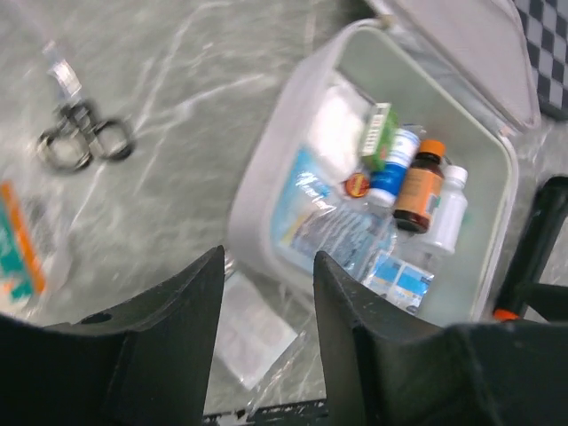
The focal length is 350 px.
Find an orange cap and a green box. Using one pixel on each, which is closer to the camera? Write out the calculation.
Orange cap: at (430, 145), depth ≈ 37.5 cm
Green box: at (377, 138), depth ≈ 33.3 cm
Depths: 33.3 < 37.5
Answer: green box
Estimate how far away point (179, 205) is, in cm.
29.2
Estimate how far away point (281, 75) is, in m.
0.336
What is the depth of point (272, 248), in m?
0.238
